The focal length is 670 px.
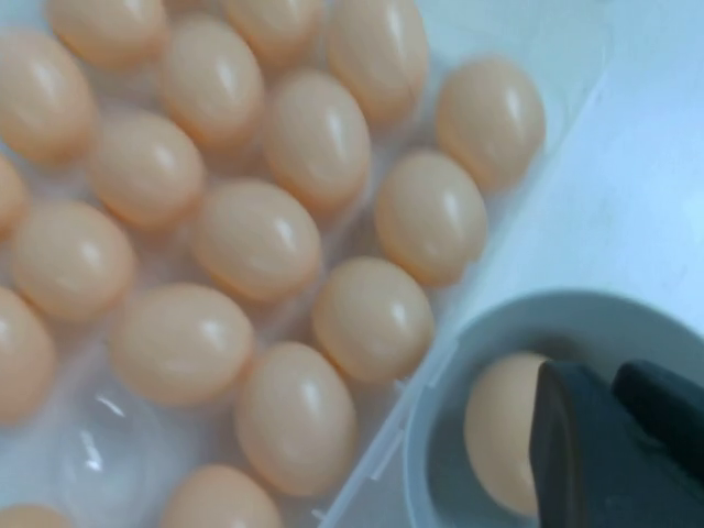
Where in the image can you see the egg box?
(409, 387)

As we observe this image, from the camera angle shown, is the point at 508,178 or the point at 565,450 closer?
the point at 565,450

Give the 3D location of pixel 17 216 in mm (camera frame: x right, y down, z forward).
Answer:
(-139, -22, 279)

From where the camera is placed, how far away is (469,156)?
10.67 inches

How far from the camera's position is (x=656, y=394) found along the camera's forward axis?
0.101 meters

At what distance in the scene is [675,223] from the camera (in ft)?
0.977

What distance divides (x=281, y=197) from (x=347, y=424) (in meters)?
0.090

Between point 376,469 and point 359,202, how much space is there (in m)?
0.112

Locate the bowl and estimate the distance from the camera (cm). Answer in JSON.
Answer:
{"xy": [485, 319], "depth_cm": 23.3}

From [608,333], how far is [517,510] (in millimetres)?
73

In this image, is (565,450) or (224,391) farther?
(224,391)

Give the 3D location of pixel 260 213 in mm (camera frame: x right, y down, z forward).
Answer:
(-36, -21, 254)

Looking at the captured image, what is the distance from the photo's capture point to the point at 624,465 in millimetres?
80

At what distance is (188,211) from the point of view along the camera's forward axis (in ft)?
0.921

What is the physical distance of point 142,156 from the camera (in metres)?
0.266

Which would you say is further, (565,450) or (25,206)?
(25,206)

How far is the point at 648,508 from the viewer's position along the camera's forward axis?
0.226ft

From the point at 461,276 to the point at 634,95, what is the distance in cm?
13.5

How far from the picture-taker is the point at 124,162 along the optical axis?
266 mm
